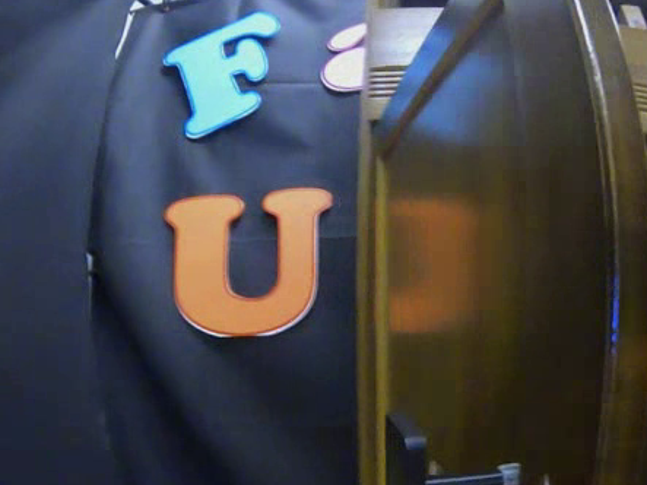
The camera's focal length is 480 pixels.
1. am i right that the spot at pixel x=161, y=313 is further from camera than the spot at pixel x=527, y=327
Yes or no?
yes
2. am i right that the spot at pixel x=21, y=241 is further from camera than the spot at pixel x=535, y=285
Yes or no?
yes
3. For this image, is the spot at pixel x=54, y=174 less than 400 mm away from the camera? Yes or no?
no
